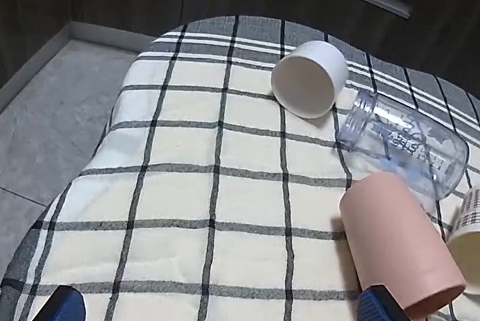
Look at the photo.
Between the white cup at (309, 77) and the pink cup at (400, 244), the one more in the foreground is the pink cup.
To fit around the white cup at (309, 77), the fingers should spread 6.6 centimeters.
A string stretched from the pink cup at (400, 244) to the white cup at (309, 77) would measure 18.7 centimeters.
